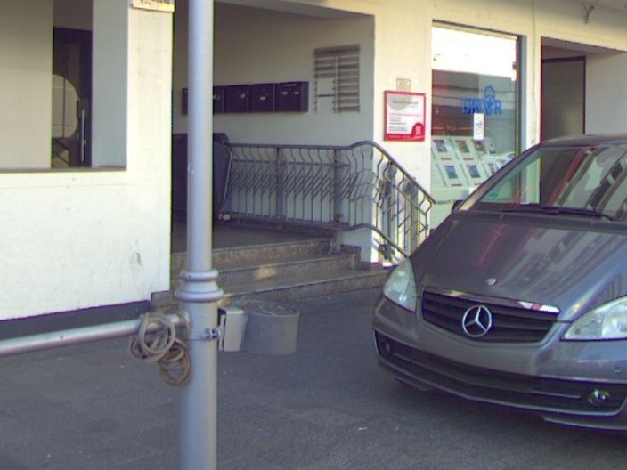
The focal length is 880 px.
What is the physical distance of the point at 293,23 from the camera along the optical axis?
9.74 m

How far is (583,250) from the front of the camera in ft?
15.4

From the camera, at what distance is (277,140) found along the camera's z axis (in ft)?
31.8

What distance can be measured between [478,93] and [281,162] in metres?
2.55

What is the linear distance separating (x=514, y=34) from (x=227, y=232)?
4648 millimetres

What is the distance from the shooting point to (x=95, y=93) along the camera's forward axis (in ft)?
23.3

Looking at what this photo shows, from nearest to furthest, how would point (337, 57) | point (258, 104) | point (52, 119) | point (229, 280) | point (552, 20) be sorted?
point (229, 280) < point (52, 119) < point (337, 57) < point (258, 104) < point (552, 20)

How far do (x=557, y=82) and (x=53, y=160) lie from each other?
462 inches

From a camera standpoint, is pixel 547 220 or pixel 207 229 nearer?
pixel 547 220

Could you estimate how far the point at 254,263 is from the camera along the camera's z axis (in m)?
8.20

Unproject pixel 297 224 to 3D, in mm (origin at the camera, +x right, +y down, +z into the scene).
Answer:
(-195, -116, 9897)

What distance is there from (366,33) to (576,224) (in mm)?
4632

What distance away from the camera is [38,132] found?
8405 mm

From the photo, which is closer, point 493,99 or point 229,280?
point 229,280

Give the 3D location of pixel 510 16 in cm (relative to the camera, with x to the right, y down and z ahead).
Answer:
(239, -256, 1076)

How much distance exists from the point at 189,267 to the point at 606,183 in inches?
138

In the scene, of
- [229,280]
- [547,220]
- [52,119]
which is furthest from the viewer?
[52,119]

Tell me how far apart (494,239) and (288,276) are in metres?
3.58

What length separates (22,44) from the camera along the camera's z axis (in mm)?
16604

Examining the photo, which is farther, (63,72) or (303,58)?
(303,58)

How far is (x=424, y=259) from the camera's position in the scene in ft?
17.2

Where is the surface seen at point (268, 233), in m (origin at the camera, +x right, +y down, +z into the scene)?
(-0.49, -0.02, 9.47)

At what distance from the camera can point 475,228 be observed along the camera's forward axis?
5261 millimetres
